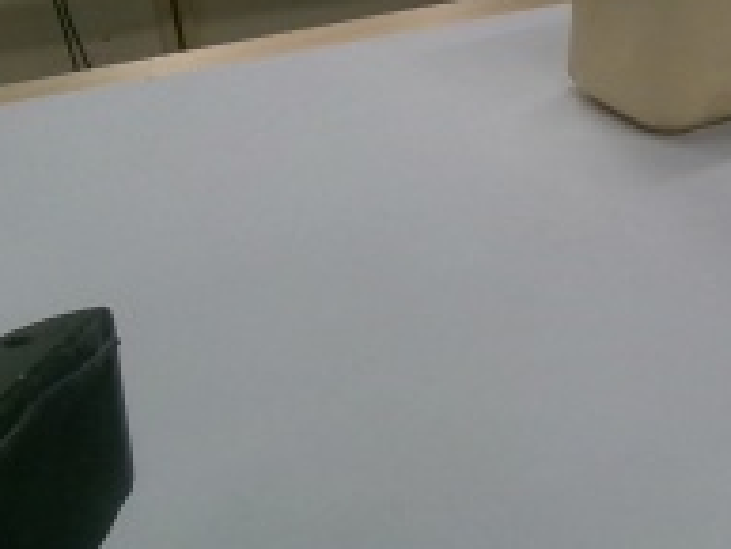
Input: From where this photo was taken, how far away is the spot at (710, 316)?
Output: 26.0 cm
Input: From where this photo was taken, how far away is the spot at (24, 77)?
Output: 144.6 cm
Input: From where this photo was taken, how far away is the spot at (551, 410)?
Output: 23.0 cm
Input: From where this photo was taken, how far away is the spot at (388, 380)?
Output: 24.4 cm
